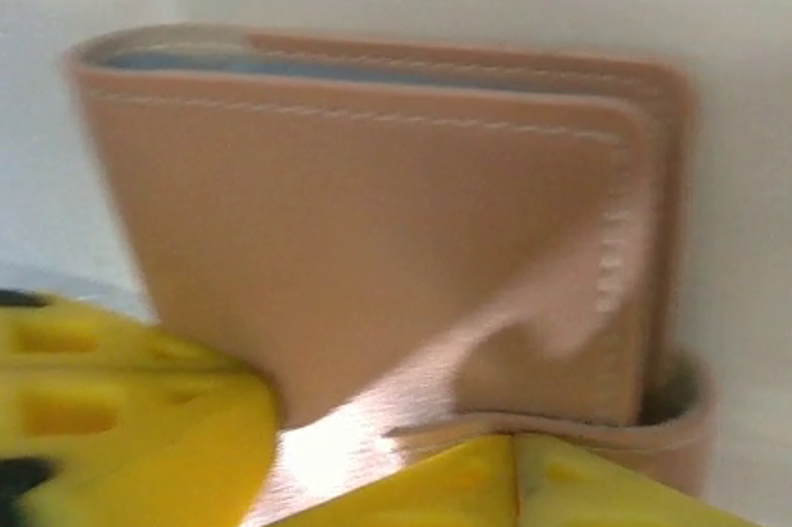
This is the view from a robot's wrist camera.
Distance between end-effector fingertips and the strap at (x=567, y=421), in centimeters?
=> 0.9 centimetres.
